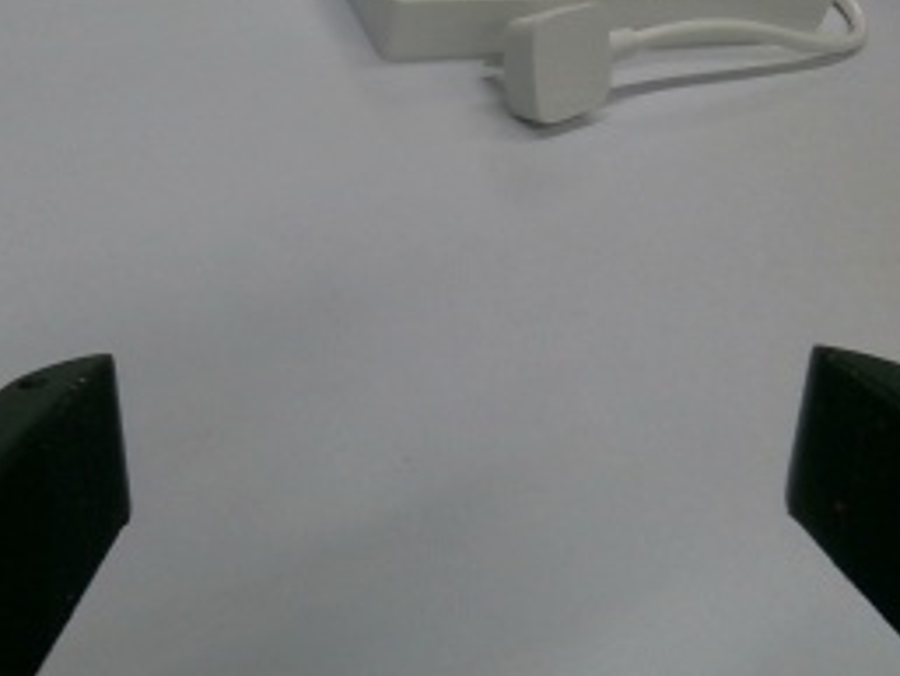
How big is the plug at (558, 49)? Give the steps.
True span ≈ 3.6 cm
Opposite edges: (558, 8), (558, 120)
Span in the image = 120 − 8 = 112 px
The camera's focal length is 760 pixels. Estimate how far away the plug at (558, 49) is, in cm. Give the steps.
Depth = focal length × true span ÷ span in the image = 760 × 3.6 ÷ 112 = 24.4 cm
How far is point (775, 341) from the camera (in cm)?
21.8
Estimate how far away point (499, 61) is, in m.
0.297
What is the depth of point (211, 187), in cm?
22.8
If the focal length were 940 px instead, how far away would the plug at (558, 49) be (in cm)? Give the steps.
Depth = focal length × true span ÷ span in the image = 940 × 3.6 ÷ 112 = 30.2 cm
